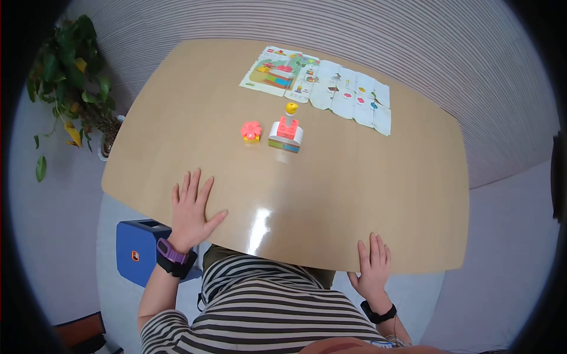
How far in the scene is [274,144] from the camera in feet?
1.180

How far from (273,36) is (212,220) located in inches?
21.36

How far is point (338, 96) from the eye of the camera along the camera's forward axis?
42.7 cm

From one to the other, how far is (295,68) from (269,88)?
105mm

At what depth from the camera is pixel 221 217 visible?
12.84 inches

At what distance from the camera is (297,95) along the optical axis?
16.34 inches

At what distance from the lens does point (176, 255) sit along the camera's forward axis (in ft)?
0.829

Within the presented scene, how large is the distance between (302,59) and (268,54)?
102 mm

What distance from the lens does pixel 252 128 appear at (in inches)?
13.56

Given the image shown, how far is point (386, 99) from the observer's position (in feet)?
1.457

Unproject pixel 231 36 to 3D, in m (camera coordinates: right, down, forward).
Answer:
(-0.185, -0.470, 0.447)

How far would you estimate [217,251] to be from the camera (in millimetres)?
447

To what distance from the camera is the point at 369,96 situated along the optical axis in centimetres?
43.8

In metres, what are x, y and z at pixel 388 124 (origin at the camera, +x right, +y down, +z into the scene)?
(0.275, -0.145, 0.422)

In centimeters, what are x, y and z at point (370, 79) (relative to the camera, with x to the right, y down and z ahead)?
(25.9, -30.3, 45.7)

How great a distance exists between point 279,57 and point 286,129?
0.303 m
